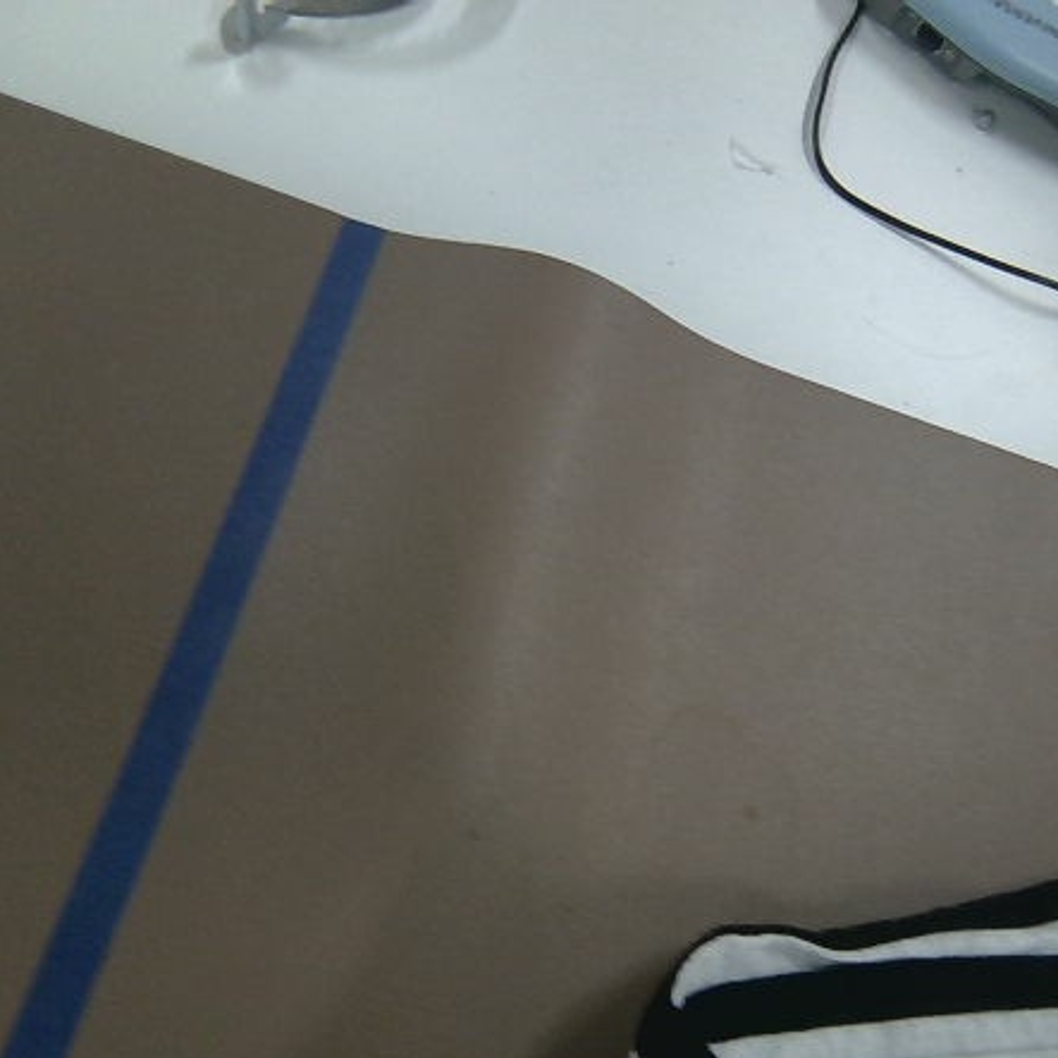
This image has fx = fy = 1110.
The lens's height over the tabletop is 23.0 centimeters.
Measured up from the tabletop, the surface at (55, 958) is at 0.0 centimeters.
